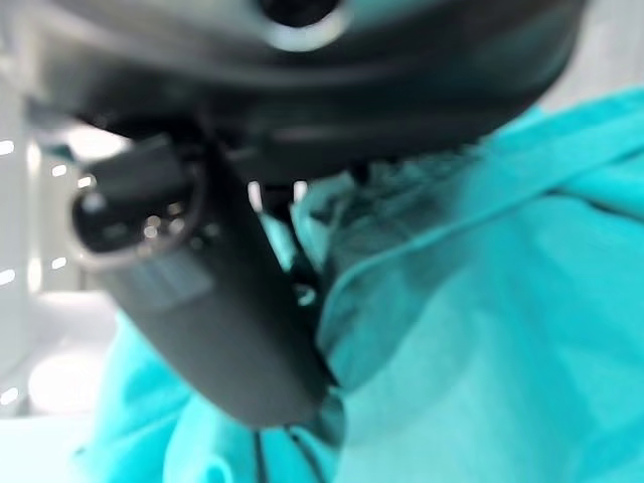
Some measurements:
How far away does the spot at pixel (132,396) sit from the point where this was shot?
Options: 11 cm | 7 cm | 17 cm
11 cm
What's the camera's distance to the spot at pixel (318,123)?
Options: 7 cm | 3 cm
7 cm
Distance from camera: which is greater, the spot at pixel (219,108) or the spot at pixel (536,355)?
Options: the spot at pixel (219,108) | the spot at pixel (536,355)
the spot at pixel (536,355)
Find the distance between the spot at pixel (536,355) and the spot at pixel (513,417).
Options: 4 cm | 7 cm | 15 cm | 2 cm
2 cm
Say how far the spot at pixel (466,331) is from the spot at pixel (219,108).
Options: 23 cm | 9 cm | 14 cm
9 cm
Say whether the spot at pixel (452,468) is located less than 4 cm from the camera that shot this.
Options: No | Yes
No
